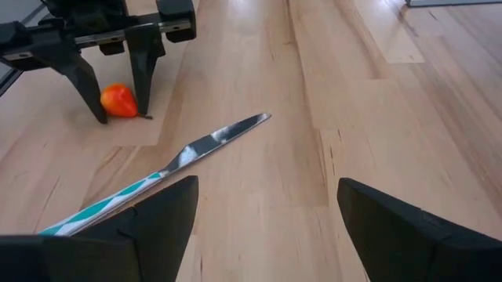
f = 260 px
**Question:** Would the fruit make it through a 1.7 cm-wide passage? (yes/no)
**Answer:** no

